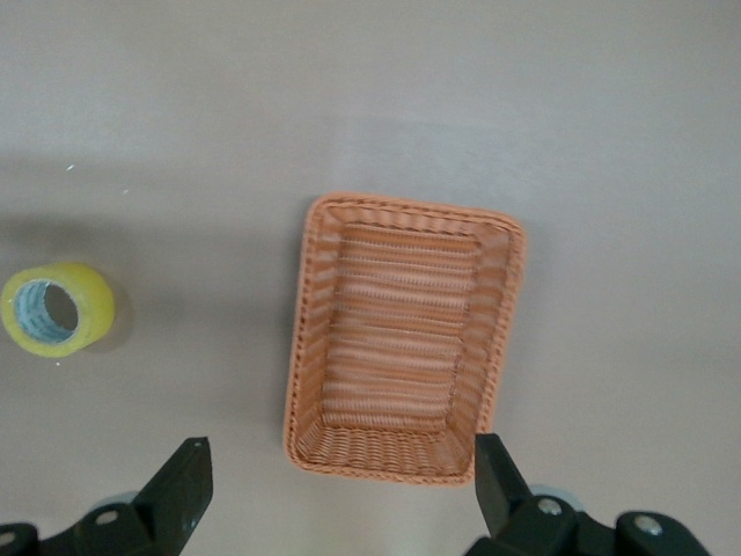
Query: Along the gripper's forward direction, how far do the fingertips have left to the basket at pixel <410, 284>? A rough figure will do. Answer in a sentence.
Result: Only counting the approach direction, the basket at pixel <410, 284> is forward of the fingertip plane by 40 centimeters.
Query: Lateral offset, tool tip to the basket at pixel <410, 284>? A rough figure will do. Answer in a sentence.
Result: Lining my fingers up with the basket at pixel <410, 284> takes a sideways move of 6 centimeters right.
